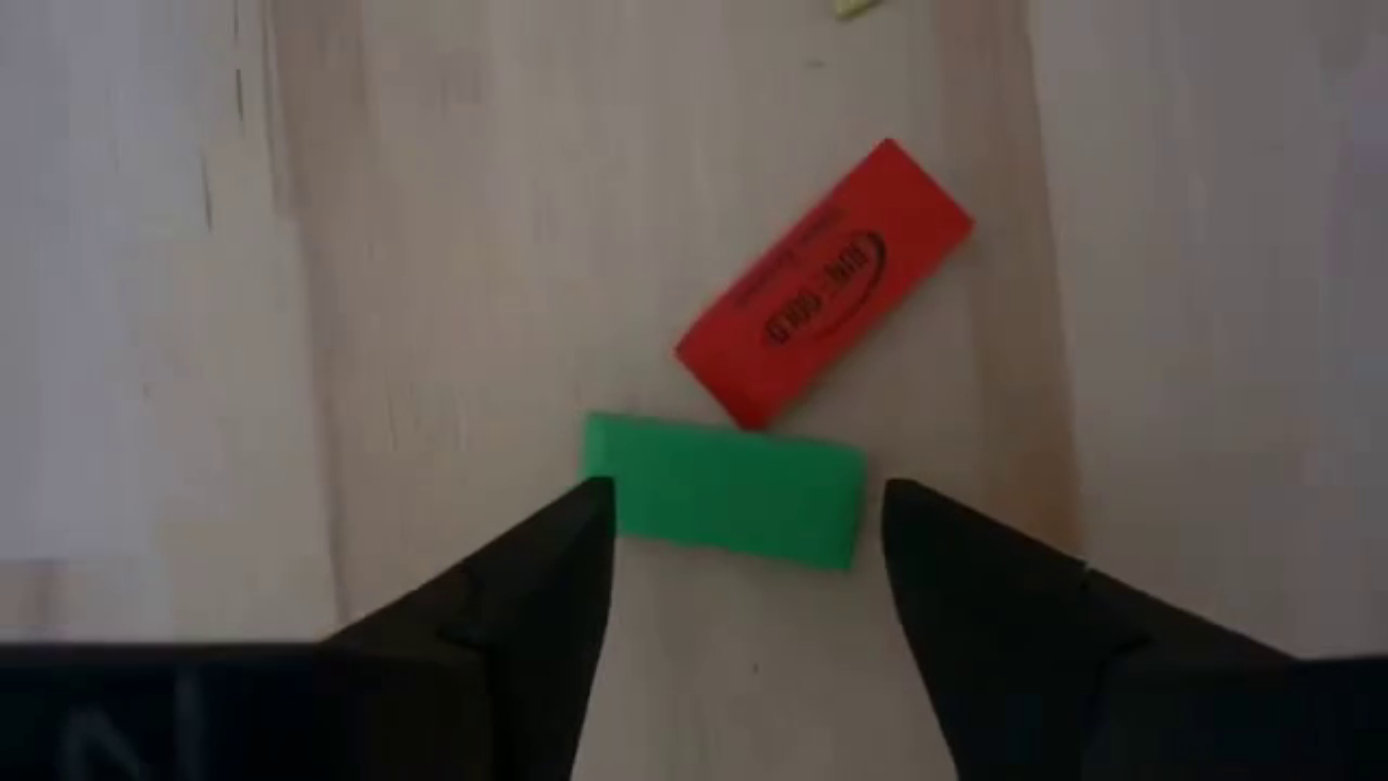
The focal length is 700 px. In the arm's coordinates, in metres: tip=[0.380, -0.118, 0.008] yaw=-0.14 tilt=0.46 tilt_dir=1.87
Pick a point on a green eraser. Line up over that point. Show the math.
Green eraser: at (729, 489)
Going straight down, the gripper lands at: (770, 513)
Offset right in the picture ≈ -0.007 m
Offset up in the picture ≈ 0.004 m
Picture right, in the arm's axes = (cos(yaw), sin(yaw)) = (cos(-0.14), sin(-0.14)) = (0.990, -0.140)
Picture up, in the arm's axes = (-sin(yaw), cos(yaw)) = (0.140, 0.990)
Move = offset right * picture right + offset up * picture up = -0.007 * (0.990, -0.140) + 0.004 * (0.140, 0.990) = (-0.006, 0.005) m
Target = tip + move = (0.380, -0.118) + (-0.006, 0.005) = (0.374, -0.113) m
Distance to move = sqrt((-0.006)^2 + 0.005^2) = 0.008 m
Lined up already (within 0.02 m)? 0.008 < 0.02, so yes
